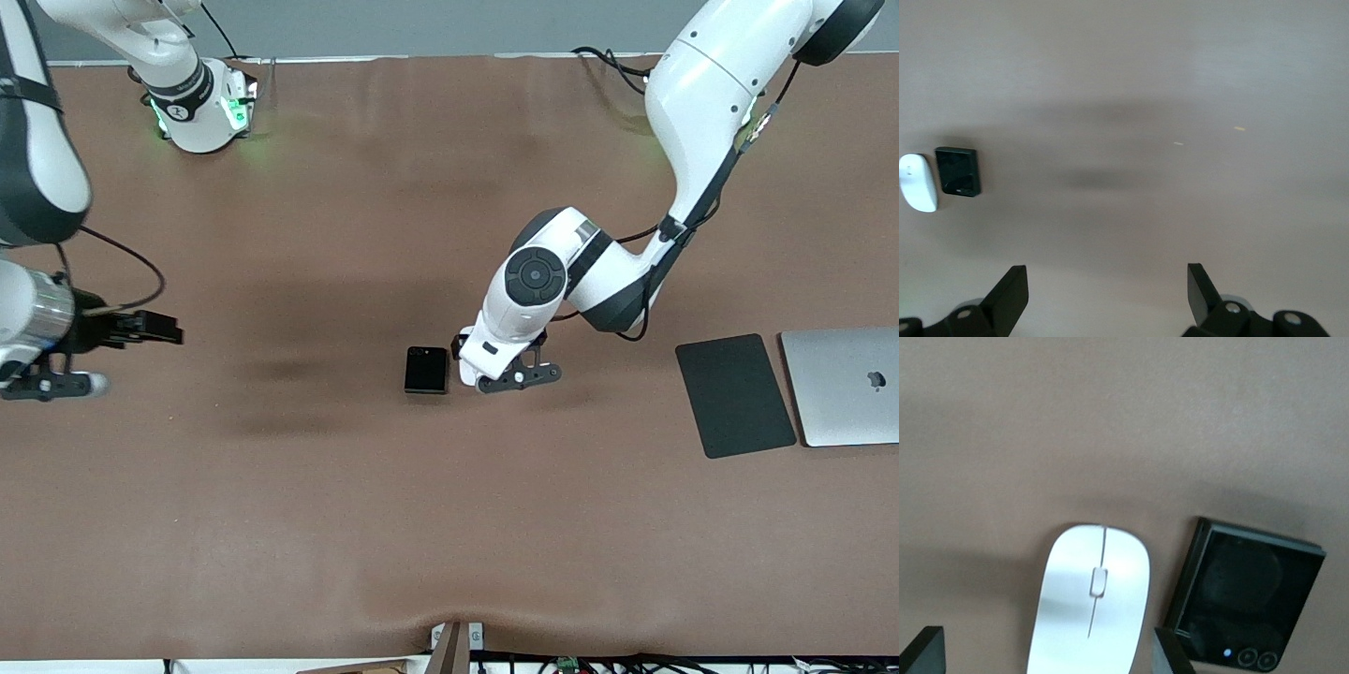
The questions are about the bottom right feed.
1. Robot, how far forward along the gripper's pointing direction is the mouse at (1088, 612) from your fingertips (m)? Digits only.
0.033
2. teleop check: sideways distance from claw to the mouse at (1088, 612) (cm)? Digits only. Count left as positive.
-1.9
